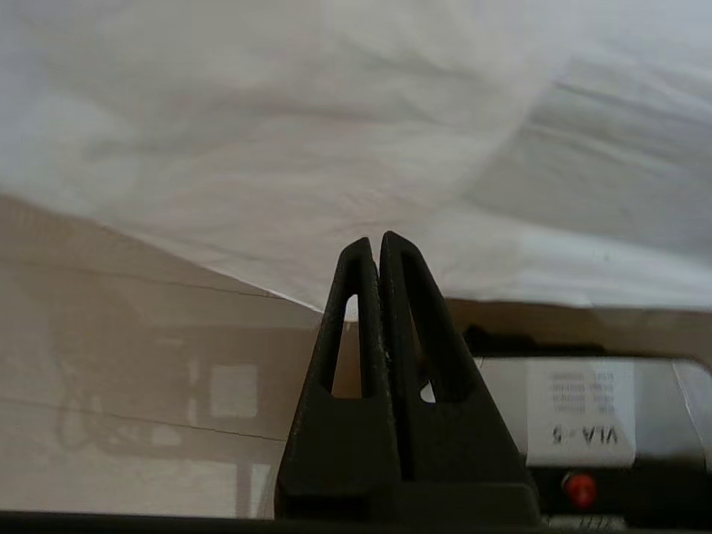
<question>Straight-line distance, the wooden floor at 44,355 to point 114,351?
a) 23.9 centimetres
b) 10.1 centimetres
c) 6.6 centimetres
d) 15.6 centimetres</question>
<answer>b)</answer>
<question>I want to know how far point 664,227 is from the camera.
a) 78.0 centimetres
b) 49.6 centimetres
c) 31.6 centimetres
d) 122.7 centimetres</question>
<answer>c)</answer>
<question>Say the depth of the wooden floor at 44,355.
a) 35.8 centimetres
b) 19.2 centimetres
c) 124.8 centimetres
d) 66.8 centimetres</question>
<answer>d)</answer>
<question>From where the camera stands, is point 256,317 or point 617,117 closer?
a) point 256,317
b) point 617,117</question>
<answer>b)</answer>
